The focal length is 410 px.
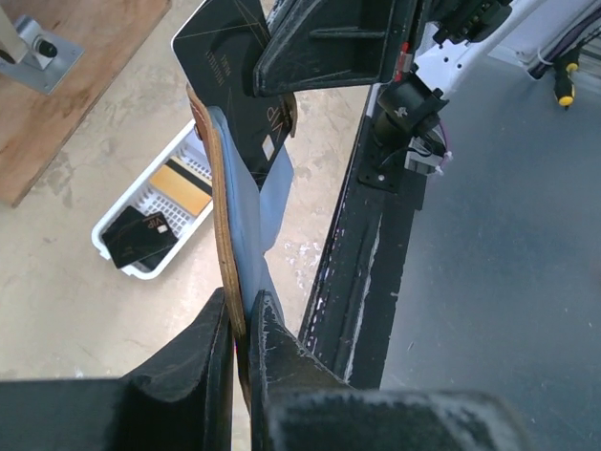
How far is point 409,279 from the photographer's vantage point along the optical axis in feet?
2.053

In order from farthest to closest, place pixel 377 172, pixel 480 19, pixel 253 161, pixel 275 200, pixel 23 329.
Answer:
pixel 377 172 > pixel 23 329 > pixel 480 19 > pixel 275 200 > pixel 253 161

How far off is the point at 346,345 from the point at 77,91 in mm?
553

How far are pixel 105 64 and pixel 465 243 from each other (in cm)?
63.9

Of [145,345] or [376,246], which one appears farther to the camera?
[376,246]

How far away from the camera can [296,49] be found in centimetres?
18.4

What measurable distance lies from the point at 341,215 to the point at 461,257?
7.84 inches

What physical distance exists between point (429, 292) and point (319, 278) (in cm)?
16.7

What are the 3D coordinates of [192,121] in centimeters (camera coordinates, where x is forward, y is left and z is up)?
(60.0, 16.1, 15.4)

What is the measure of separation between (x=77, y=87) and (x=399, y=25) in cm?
57.2

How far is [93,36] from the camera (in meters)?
0.643

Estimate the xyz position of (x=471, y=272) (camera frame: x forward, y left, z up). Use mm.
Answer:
(652, -262, -73)

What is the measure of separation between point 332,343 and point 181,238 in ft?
0.831

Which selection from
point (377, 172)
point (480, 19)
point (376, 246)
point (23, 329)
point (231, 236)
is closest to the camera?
point (231, 236)

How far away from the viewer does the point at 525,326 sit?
25.19 inches

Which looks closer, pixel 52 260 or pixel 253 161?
pixel 253 161

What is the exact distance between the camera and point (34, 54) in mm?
570

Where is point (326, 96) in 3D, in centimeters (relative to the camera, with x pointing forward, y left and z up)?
(71.2, -4.3, 22.0)

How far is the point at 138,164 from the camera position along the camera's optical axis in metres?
0.599

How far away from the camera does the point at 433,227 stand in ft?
2.177

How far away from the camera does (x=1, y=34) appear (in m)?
0.503

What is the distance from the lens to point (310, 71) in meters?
0.197
